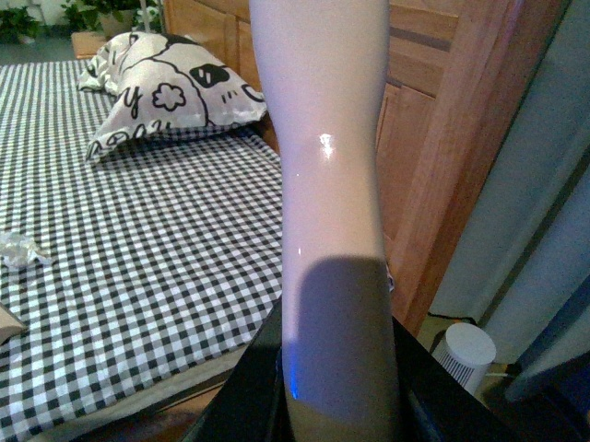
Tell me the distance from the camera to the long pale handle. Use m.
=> approximately 0.082 m
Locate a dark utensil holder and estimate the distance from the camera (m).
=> not found
